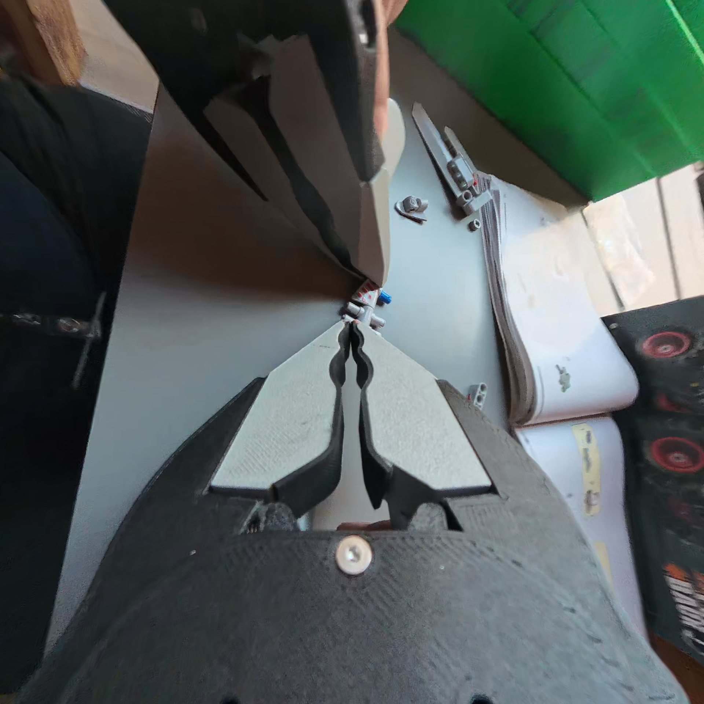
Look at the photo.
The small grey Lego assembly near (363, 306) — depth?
approximately 16.1 centimetres
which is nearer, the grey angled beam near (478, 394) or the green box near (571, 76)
the grey angled beam
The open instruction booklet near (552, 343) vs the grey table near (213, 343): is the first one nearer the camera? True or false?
false
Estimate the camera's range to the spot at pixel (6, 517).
approximately 16.8 centimetres
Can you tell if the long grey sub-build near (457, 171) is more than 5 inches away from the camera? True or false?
true
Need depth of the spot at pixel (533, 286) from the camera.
approximately 23.4 centimetres
